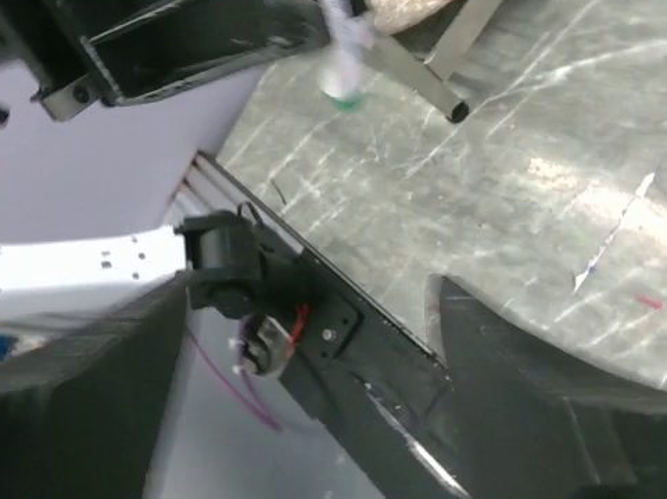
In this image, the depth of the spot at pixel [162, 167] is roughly 76.9 centimetres.
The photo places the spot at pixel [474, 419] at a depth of 12.6 centimetres.
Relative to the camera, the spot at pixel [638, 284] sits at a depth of 39.0 centimetres.
